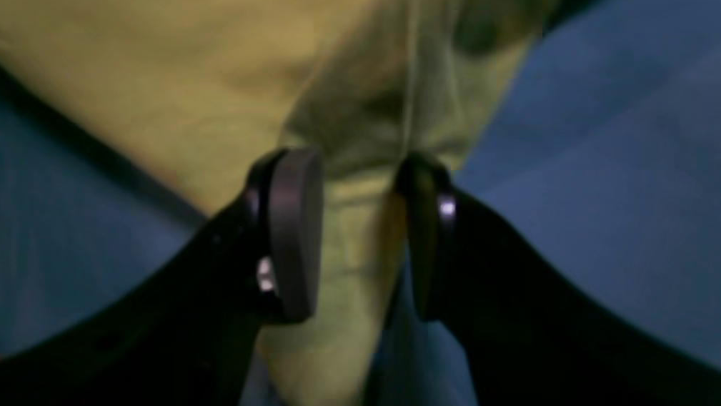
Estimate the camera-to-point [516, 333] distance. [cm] roughly 6.6 cm
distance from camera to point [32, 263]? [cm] roughly 20.0 cm
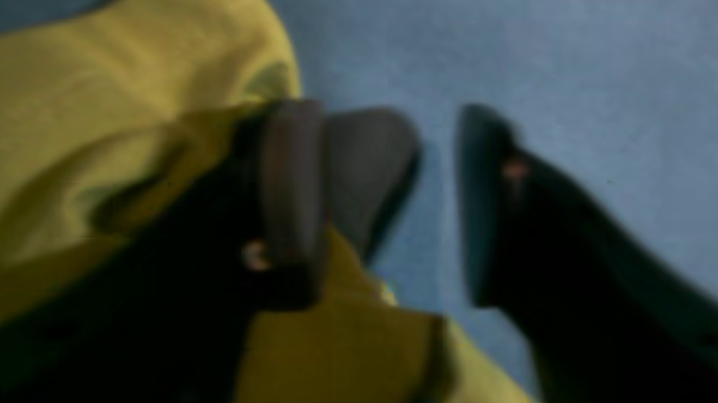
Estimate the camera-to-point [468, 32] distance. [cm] roughly 11.5 cm
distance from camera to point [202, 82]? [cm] roughly 9.5 cm
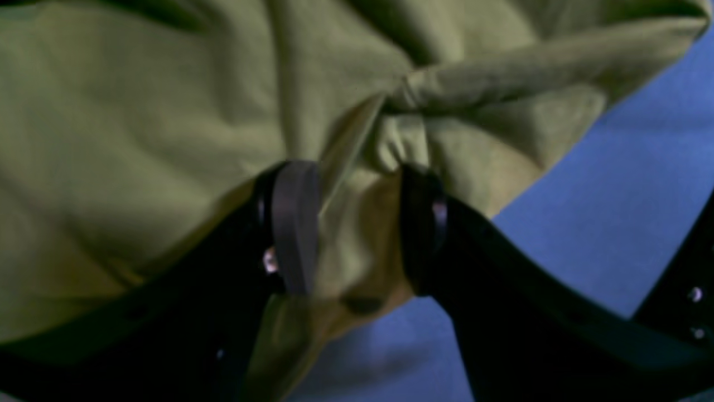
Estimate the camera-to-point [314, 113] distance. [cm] roughly 10.0 cm
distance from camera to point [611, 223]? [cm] roughly 11.7 cm
